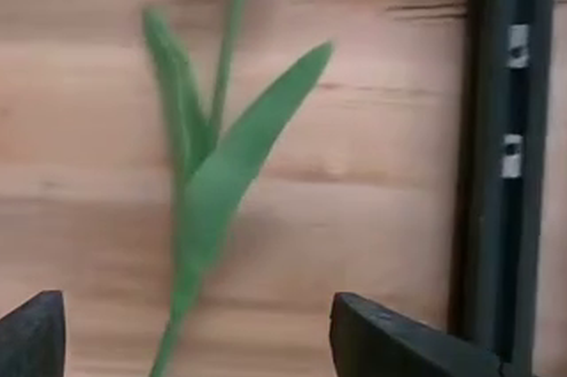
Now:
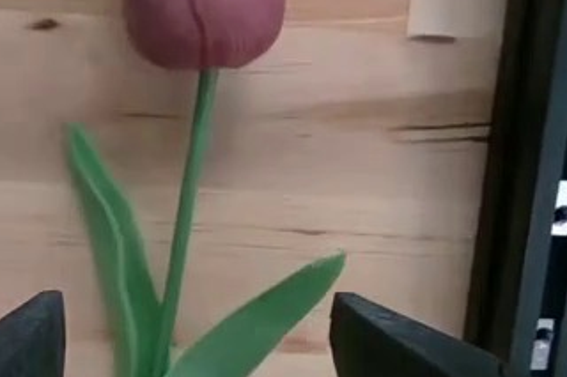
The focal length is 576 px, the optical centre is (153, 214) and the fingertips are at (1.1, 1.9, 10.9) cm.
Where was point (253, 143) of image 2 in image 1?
[283, 22]
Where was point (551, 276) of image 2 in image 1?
[513, 104]
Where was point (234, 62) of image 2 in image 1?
out of view
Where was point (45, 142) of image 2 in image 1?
[130, 20]
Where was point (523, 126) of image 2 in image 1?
[484, 7]
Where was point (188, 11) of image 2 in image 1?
out of view
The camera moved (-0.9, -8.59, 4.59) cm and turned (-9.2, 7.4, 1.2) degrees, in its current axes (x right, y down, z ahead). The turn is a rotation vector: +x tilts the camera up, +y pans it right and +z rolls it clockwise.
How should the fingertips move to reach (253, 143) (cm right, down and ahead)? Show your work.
In image 1: (283, 22)
Lens distortion: small
Corrected for the turn = (283, 22) rotated by (9.2, -7.4, -1.2) degrees = (208, -84)
Disparity in y = -84 − 143 = -227 px
Pixels from centre = -84 − 214 = -298 px
Depth = (focal length × move down − pixels from centre × move ahead) ÷ disparity = (576 × (-8.59) − (-298) × 4.59) ÷ (-227) = (-4947.84 − (-1367.82)) ÷ (-227) = -3580.02 ÷ (-227) = 15.8 cm
Right of the camera = (x − centre x) × depth ÷ focal length = (253 − 153) × 15.8 ÷ 576 = 2.7 cm
Down from the camera = (y − centre y) × depth ÷ focal length = (143 − 214) × 15.8 ÷ 576 = -1.9 cm
From the fingertips = (right, down, depth) − fingertips = (2.7, -1.9, 15.8) − (1.1, 1.9, 10.9) = (1.6, -3.8, 4.9) cm
Between the fingers? no
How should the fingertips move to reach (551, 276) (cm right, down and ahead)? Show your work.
In image 1: (513, 104)
Lens distortion: small
Corrected for the turn = (513, 104) rotated by (9.2, -7.4, -1.2) degrees = (427, 9)
Disparity in y = 9 − 276 = -267 px
Pixels from centre = 9 − 214 = -205 px
Depth = (focal length × move down − pixels from centre × move ahead) ÷ disparity = (576 × (-8.59) − (-205) × 4.59) ÷ (-267) = (-4947.84 − (-940.95)) ÷ (-267) = -4006.89 ÷ (-267) = 15.0 cm
Right of the camera = (x − centre x) × depth ÷ focal length = (551 − 153) × 15.0 ÷ 576 = 10.4 cm
Down from the camera = (y − centre y) × depth ÷ focal length = (276 − 214) × 15.0 ÷ 576 = 1.6 cm
From the fingertips = (right, down, depth) − fingertips = (10.4, 1.6, 15.0) − (1.1, 1.9, 10.9) = (9.3, -0.3, 4.1) cm
Between the fingers? no
